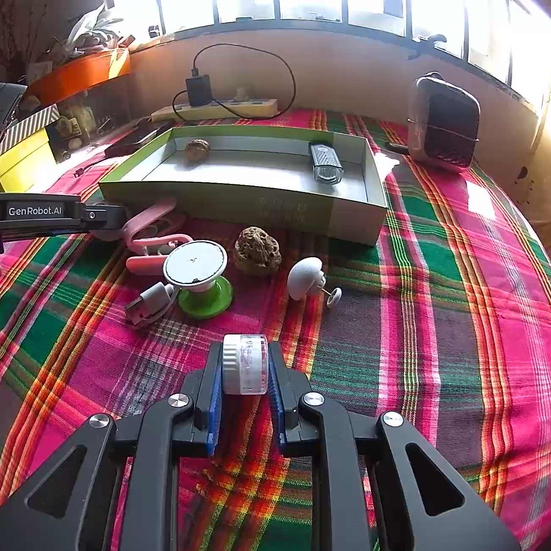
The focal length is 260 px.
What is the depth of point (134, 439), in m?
0.06
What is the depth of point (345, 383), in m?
0.12
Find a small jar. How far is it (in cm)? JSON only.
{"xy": [245, 363], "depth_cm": 10.2}
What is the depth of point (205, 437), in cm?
6.7
